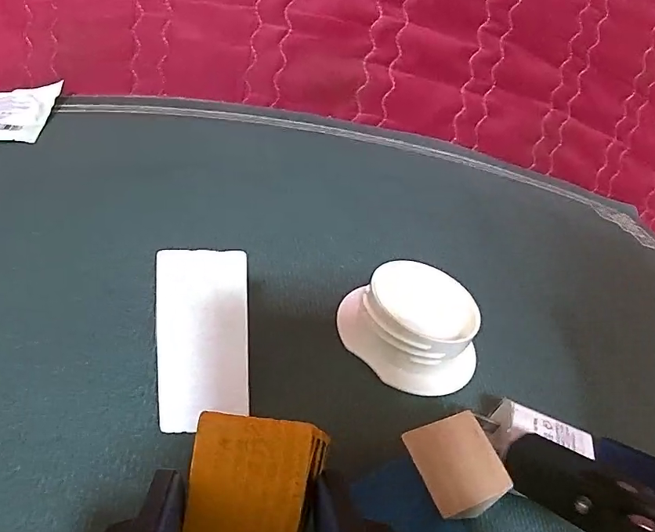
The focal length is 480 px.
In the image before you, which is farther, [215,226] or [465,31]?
[465,31]

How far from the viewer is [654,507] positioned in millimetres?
88

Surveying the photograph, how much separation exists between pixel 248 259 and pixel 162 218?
5.4 cm

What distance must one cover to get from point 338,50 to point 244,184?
7.60 inches

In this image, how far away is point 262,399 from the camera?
0.547 ft

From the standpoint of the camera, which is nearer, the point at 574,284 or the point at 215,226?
the point at 215,226

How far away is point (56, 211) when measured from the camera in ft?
0.748

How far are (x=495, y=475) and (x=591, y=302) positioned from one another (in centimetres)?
21.6

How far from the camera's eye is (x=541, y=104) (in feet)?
1.482

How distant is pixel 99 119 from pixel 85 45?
9.1cm

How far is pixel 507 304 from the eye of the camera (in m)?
0.262

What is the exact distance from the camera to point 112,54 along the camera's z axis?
0.364 m

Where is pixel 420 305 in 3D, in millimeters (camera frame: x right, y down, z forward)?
(38, 15, 196)

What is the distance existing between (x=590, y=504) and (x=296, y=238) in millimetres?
189

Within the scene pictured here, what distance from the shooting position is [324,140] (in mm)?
380

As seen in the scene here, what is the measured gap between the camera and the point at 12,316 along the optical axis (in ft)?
0.541

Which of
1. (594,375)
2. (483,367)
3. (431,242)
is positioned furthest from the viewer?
(431,242)

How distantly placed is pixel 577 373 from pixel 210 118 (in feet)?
1.026

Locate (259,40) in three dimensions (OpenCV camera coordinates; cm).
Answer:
(-5.1, -19.9, 38.7)

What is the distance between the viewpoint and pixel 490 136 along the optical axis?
46.6cm

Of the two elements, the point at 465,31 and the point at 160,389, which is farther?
the point at 465,31

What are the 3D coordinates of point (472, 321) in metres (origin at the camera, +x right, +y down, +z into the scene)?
(0.062, 0.022, 0.197)

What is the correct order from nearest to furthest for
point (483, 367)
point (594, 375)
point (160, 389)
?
1. point (160, 389)
2. point (483, 367)
3. point (594, 375)
